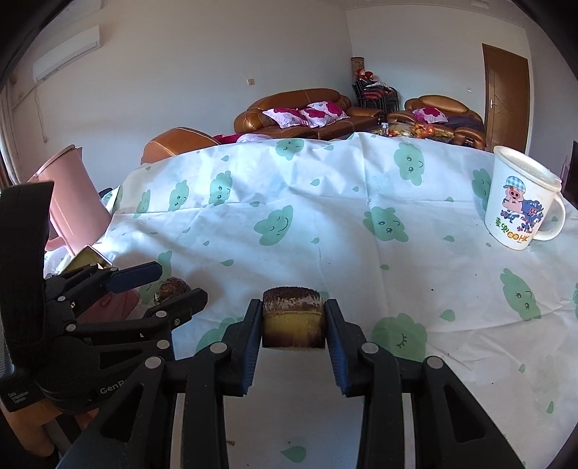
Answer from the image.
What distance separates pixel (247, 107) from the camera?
Around 237.4 centimetres

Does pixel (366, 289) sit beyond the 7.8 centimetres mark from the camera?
Yes

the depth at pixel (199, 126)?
Around 210.1 centimetres

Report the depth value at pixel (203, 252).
Around 23.3 centimetres

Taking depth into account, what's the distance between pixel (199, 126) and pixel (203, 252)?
Around 251.9 centimetres

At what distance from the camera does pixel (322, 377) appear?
Around 12.1 centimetres

